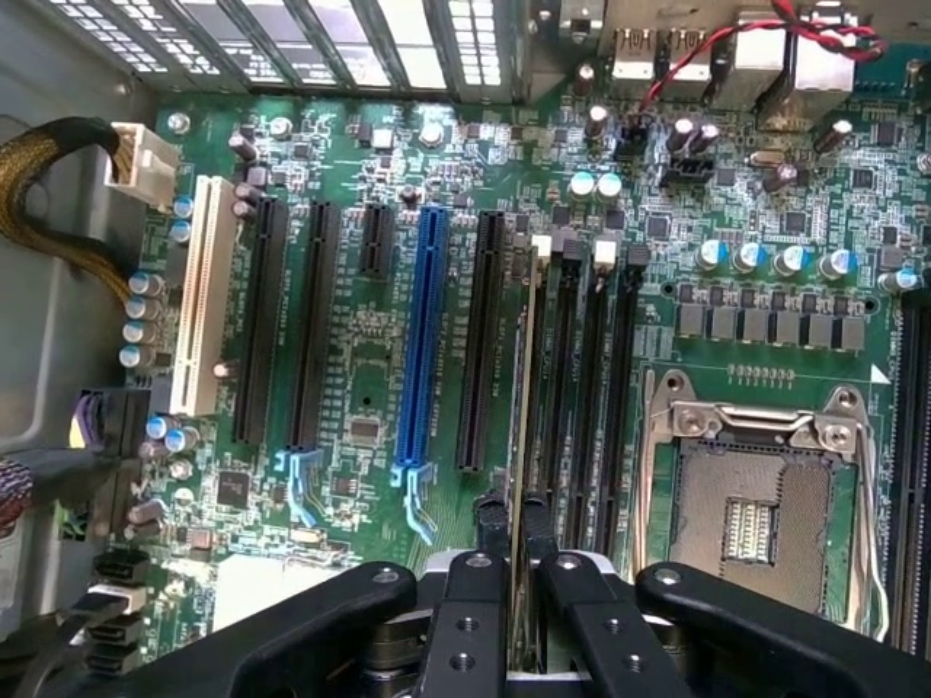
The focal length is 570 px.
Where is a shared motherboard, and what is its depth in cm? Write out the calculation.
Pixel: (405, 311)
Endpoints: (130, 378), (900, 361)
Span in pixels = √((900 − 130)² + (378 − 361)²) = 770 px
Real span ≈ 27.3 cm
Distance from the camera = focal length × real span ÷ span in pixels = 570 × 27.3 ÷ 770 = 20.2 cm
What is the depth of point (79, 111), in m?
0.195
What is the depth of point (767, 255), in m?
0.194
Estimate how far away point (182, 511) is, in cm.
21.3
